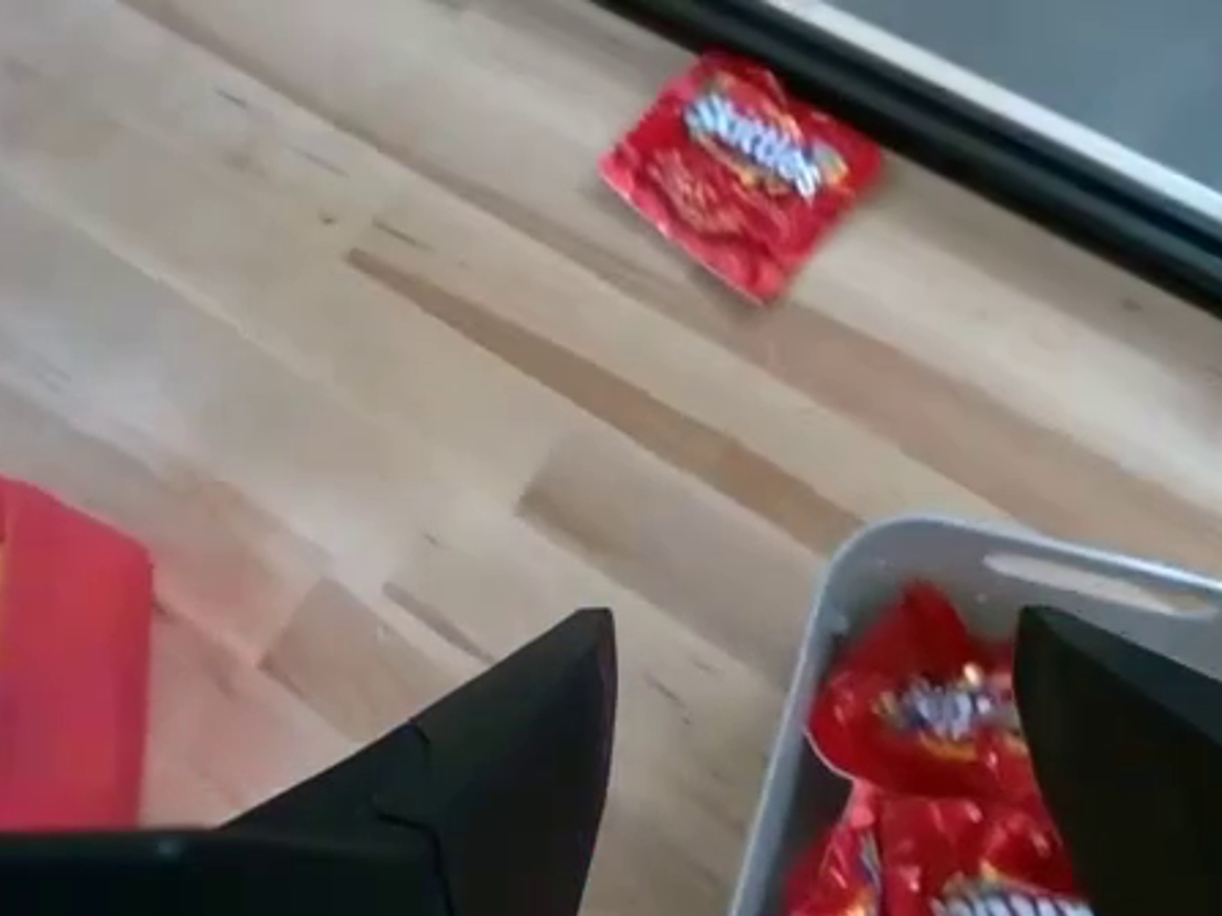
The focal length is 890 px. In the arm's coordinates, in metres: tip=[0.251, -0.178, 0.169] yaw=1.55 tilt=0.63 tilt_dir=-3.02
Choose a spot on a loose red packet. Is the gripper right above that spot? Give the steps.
Loose red packet: pixel (742, 170)
Spot straight below the gripper: (835, 694)
Offset right in the image ≈ -0.028 m
Offset up in the image ≈ 0.183 m
Image right, in the arm's axes = (cos(yaw), sin(yaw)) = (cos(1.55), sin(1.55)) = (0.021, 1.000)
Image up, in the arm's axes = (-sin(yaw), cos(yaw)) = (-1.000, 0.021)
Move = offset right × image right + offset up × image up = -0.028 × (0.021, 1.000) + 0.183 × (-1.000, 0.021) = (-0.184, -0.024) m
Goal = tip + move = (0.251, -0.178) + (-0.184, -0.024) = (0.067, -0.202) m
Length of the move = √((-0.184)² + (-0.024)²) = 0.186 m
Lined up (within 0.02 m)? 0.186 ≥ 0.02, so no
